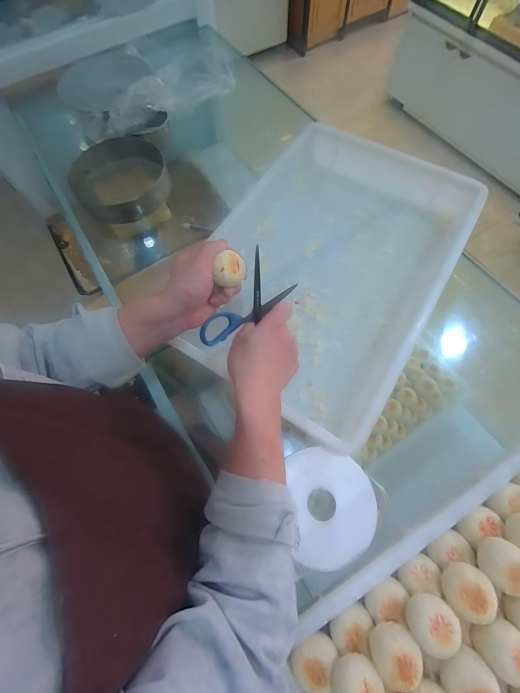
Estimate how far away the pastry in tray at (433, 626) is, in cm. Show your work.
Edges: (414, 594), (453, 655)
Actual size ≈ 7.3 cm
Size in the image = √((453 - 414)² + (655 - 594)²) = 72 px
Focal length ≈ 280 px
Depth = focal length · actual size / size in the image = 280 · 7.3 / 72 = 28.4 cm
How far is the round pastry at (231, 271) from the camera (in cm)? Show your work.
Edges: (229, 249), (229, 288)
Actual size ≈ 5.1 cm
Size in the image = 288 - 249 = 39 px
Depth = focal length · actual size / size in the image = 280 · 5.1 / 39 = 36.6 cm
